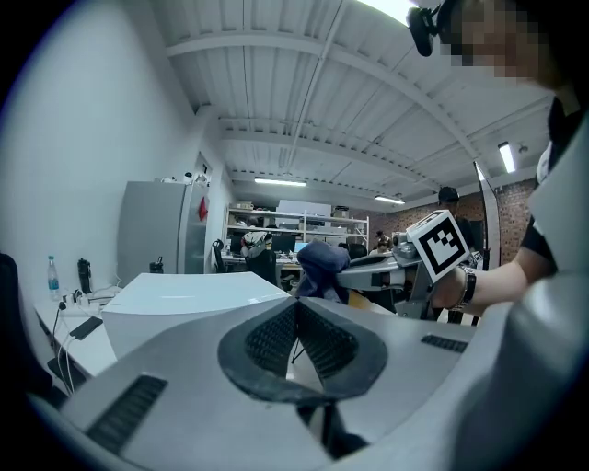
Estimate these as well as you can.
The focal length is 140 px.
### The surface at (302, 237) is how far from the camera? Use a full sentence.
Relative to the camera, the surface at (302, 237) sits at a depth of 3.60 m.

### Let me know the depth of the surface at (216, 208). Use a full sentence.
The distance from the camera to the surface at (216, 208) is 2.60 m.

### Quick check: how far is the surface at (236, 145) from the surface at (286, 257)? Use a full sentence.
The distance from the surface at (236, 145) to the surface at (286, 257) is 2.48 m.

### How much extra distance from the camera does the surface at (233, 248) have compared with the surface at (368, 155)? Use a full sentence.
The surface at (233, 248) is more remote from the camera than the surface at (368, 155) by 0.64 m.

